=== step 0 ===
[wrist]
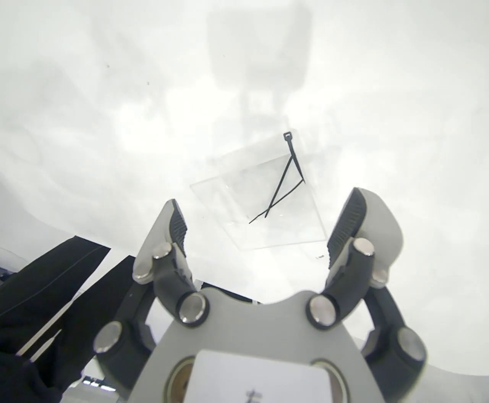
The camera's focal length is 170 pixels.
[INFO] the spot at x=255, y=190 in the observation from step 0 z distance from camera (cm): 18.6
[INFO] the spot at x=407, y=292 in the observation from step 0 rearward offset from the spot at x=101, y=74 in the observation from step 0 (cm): 10.1
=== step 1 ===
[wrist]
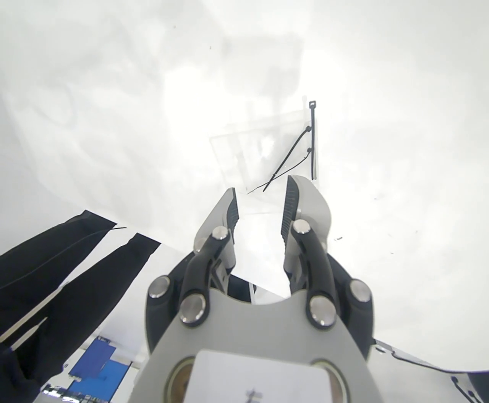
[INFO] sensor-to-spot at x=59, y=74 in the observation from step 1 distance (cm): 18.3
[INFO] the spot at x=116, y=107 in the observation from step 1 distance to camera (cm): 19.3
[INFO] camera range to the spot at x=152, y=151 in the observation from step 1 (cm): 21.8
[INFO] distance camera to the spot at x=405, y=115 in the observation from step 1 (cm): 15.1
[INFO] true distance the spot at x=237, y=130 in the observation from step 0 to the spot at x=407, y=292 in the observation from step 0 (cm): 31.8
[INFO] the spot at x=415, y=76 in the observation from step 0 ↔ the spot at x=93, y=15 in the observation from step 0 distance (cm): 22.4
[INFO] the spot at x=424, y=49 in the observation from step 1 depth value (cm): 12.7
